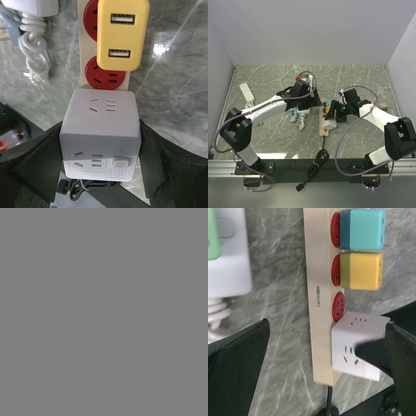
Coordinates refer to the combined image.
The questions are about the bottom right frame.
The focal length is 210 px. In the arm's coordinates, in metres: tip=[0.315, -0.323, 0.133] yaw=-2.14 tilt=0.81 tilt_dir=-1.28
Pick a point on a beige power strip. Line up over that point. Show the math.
Beige power strip: pixel (319, 279)
Spot straight below the gripper: (273, 291)
Error right in the picture ≈ 0.039 m
Error up in the picture ≈ 0.017 m
Picture right, in the arm's axes = (cos(yaw), sin(yaw)) = (cos(-2.14), sin(-2.14)) = (-0.539, -0.842)
Picture up, in the arm's axes = (-sin(yaw), cos(yaw)) = (0.842, -0.539)
Move = error right · picture right + error up · picture up = 0.039 · (-0.539, -0.842) + 0.017 · (0.842, -0.539) = (-0.007, -0.042) m
Goal = tip + move = (0.315, -0.323) + (-0.007, -0.042) = (0.308, -0.365) m
Length of the move = √((-0.007)² + (-0.042)²) = 0.043 m
Lined up already (within 0.02 m)? 0.043 ≥ 0.02, so no
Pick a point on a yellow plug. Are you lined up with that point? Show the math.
Yellow plug: pixel (362, 270)
Spot straight below the gripper: (273, 291)
Error right in the picture ≈ 0.079 m
Error up in the picture ≈ 0.027 m
Picture right, in the arm's axes = (cos(yaw), sin(yaw)) = (cos(-2.14), sin(-2.14)) = (-0.539, -0.842)
Picture up, in the arm's axes = (-sin(yaw), cos(yaw)) = (0.842, -0.539)
Move = error right · picture right + error up · picture up = 0.079 · (-0.539, -0.842) + 0.027 · (0.842, -0.539) = (-0.020, -0.081) m
Goal = tip + move = (0.315, -0.323) + (-0.020, -0.081) = (0.295, -0.404) m
Length of the move = √((-0.020)² + (-0.081)²) = 0.083 m
Lined up (within 0.02 m)? 0.083 ≥ 0.02, so no
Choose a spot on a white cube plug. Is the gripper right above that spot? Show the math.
White cube plug: pixel (343, 342)
Spot straight below the gripper: (273, 291)
Error right in the picture ≈ 0.055 m
Error up in the picture ≈ -0.052 m
Picture right, in the arm's axes = (cos(yaw), sin(yaw)) = (cos(-2.14), sin(-2.14)) = (-0.539, -0.842)
Picture up, in the arm's axes = (-sin(yaw), cos(yaw)) = (0.842, -0.539)
Move = error right · picture right + error up · picture up = 0.055 · (-0.539, -0.842) + (-0.052) · (0.842, -0.539) = (-0.073, -0.018) m
Goal = tip + move = (0.315, -0.323) + (-0.073, -0.018) = (0.242, -0.341) m
Length of the move = √((-0.073)² + (-0.018)²) = 0.075 m
Lined up (within 0.02 m)? 0.075 ≥ 0.02, so no
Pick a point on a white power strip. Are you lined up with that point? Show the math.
White power strip: pixel (214, 274)
Spot straight below the gripper: (273, 291)
Error right in the picture ≈ -0.060 m
Error up in the picture ≈ 0.031 m
Picture right, in the arm's axes = (cos(yaw), sin(yaw)) = (cos(-2.14), sin(-2.14)) = (-0.539, -0.842)
Picture up, in the arm's axes = (-sin(yaw), cos(yaw)) = (0.842, -0.539)
Move = error right · picture right + error up · picture up = -0.060 · (-0.539, -0.842) + 0.031 · (0.842, -0.539) = (0.058, 0.034) m
Goal = tip + move = (0.315, -0.323) + (0.058, 0.034) = (0.373, -0.289) m
Length of the move = √(0.058² + 0.034²) = 0.067 m
Lined up (within 0.02 m)? 0.067 ≥ 0.02, so no
